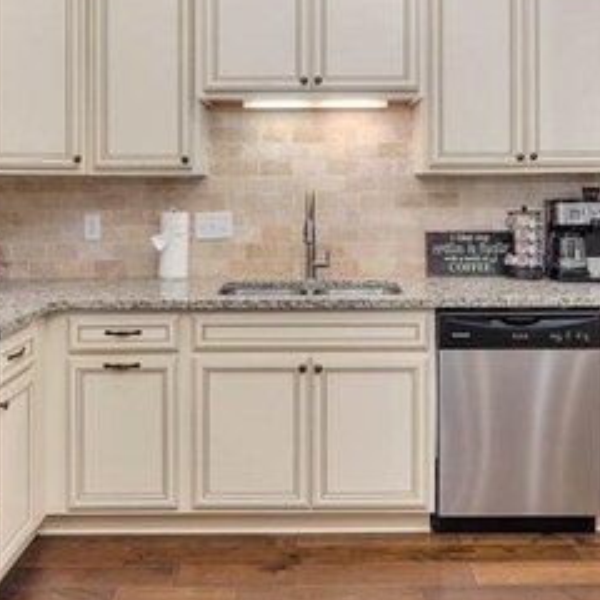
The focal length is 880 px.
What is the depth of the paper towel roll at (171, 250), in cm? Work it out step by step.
Edge pixels: (171, 210), (171, 282)
Actual size ≈ 31.1 cm
Size in the image = 282 - 210 = 72 px
Distance = focal length · actual size / size in the image = 880 · 31.1 / 72 = 380.1 cm
